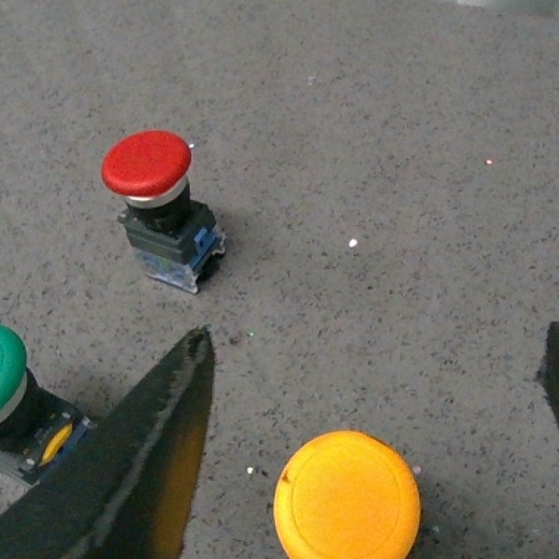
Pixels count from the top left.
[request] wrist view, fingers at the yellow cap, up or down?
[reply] down
